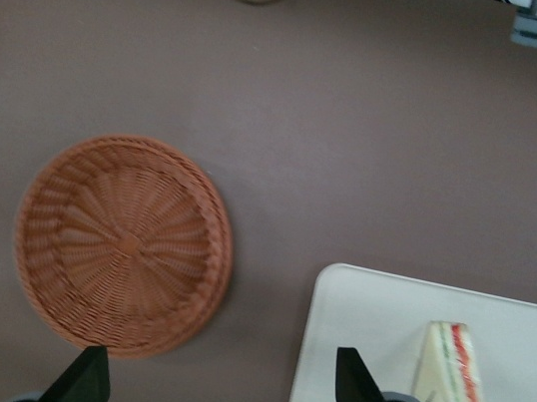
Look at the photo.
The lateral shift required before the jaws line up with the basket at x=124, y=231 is 16.8cm to the left.
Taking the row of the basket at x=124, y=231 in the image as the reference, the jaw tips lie below it.
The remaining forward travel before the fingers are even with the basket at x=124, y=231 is 38.3cm.
